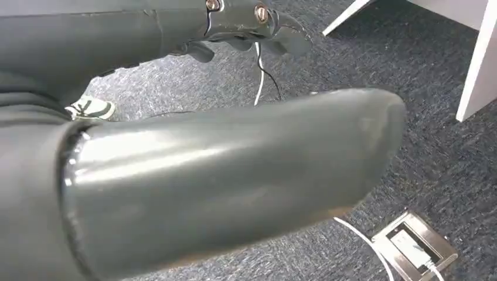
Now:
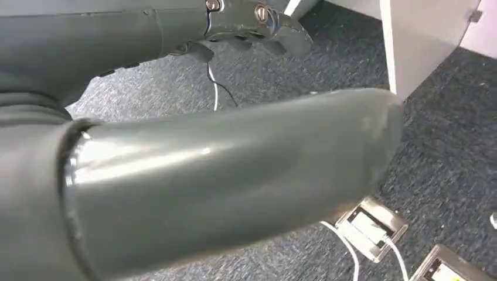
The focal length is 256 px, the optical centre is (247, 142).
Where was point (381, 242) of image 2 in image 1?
[424, 267]
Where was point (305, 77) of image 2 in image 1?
[357, 75]
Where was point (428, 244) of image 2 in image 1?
[479, 280]
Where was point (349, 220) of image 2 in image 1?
[388, 236]
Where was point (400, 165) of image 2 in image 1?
[456, 187]
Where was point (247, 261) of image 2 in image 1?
[271, 258]
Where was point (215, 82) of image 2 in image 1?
[262, 69]
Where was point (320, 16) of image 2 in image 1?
[382, 11]
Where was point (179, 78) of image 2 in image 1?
[222, 60]
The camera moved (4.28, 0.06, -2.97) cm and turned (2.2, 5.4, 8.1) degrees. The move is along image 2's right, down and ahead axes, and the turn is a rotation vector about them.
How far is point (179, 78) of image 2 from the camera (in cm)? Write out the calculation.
Match in image 1: (222, 60)
Lens distortion: small
Corrected for the turn = (222, 60) rotated by (-2.2, -5.4, -8.1) degrees = (187, 76)
Parallax in x = 187 − 179 = 8 px, too small to triangulate
Depth ≈ 106.5 cm
